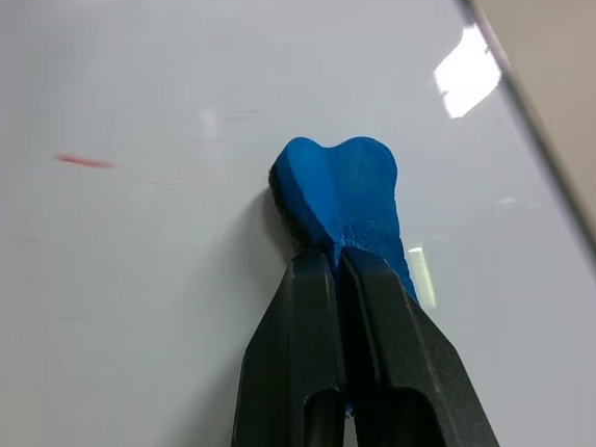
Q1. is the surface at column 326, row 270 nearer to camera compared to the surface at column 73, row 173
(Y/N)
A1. Y.

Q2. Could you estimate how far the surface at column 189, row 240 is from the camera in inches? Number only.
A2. 4.8

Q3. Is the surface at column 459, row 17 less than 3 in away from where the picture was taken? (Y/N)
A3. N.

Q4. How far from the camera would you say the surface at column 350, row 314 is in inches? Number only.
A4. 2.9

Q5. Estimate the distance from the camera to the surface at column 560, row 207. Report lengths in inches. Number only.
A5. 6.3

